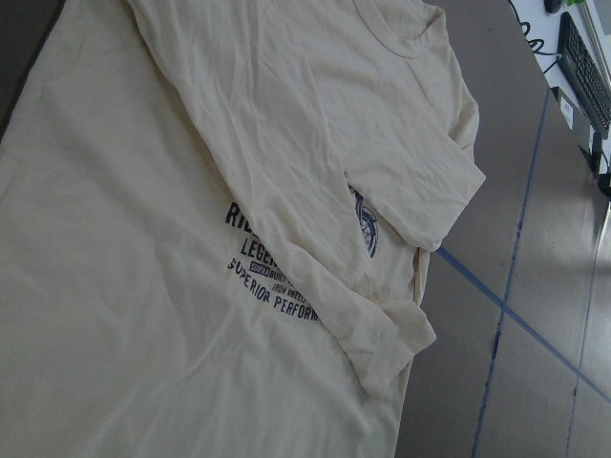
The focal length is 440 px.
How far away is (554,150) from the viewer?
0.775 meters

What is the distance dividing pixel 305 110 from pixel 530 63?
0.523 m

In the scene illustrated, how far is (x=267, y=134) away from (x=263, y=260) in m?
0.096

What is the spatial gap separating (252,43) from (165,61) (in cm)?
7.8

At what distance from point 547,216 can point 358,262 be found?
511 mm

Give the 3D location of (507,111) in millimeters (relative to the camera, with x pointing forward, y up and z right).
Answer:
(642, 174, 291)

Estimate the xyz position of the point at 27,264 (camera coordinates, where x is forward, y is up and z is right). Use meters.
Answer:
(0.226, -0.017, -0.142)

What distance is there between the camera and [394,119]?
0.441 m

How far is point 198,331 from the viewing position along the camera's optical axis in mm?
293

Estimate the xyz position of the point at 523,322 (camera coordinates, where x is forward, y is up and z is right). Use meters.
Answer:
(0.685, -0.141, 0.336)

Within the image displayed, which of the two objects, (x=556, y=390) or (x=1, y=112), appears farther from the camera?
(x=556, y=390)

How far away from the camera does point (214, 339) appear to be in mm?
301

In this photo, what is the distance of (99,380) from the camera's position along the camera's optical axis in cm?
25.1

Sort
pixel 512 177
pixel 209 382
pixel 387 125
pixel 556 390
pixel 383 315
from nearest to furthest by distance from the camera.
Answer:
pixel 209 382
pixel 383 315
pixel 387 125
pixel 512 177
pixel 556 390

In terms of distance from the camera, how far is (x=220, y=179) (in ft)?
1.011

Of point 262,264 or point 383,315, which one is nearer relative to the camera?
point 262,264

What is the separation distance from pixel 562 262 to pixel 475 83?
0.424 meters

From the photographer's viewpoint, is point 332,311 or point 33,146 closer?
point 33,146

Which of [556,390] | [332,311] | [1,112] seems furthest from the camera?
[556,390]

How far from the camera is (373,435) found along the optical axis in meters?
0.427

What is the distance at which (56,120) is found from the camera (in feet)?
0.774

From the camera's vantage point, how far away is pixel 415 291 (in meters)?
0.467

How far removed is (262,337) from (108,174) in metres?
0.156
